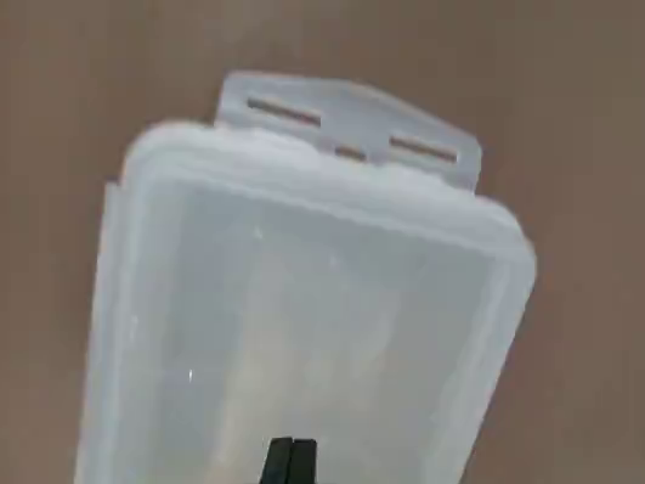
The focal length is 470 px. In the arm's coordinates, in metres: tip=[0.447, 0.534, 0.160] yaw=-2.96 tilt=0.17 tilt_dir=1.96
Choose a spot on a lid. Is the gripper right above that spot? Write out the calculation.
Lid: pixel (292, 288)
Going straight down, the gripper lands at: (300, 318)
Error right in the image ≈ -0.005 m
Error up in the image ≈ 0.019 m
Image right, in the arm's axes = (cos(yaw), sin(yaw)) = (cos(-2.96), sin(-2.96)) = (-0.984, -0.181)
Image up, in the arm's axes = (-sin(yaw), cos(yaw)) = (0.181, -0.984)
Move = error right × image right + error up × image up = -0.005 × (-0.984, -0.181) + 0.019 × (0.181, -0.984) = (0.008, -0.018) m
Target = tip + move = (0.447, 0.534) + (0.008, -0.018) = (0.455, 0.516) m
Distance to move = √(0.008² + (-0.018)²) = 0.01970 m
Lined up (within 0.02 m)? 0.01970 < 0.02, so yes
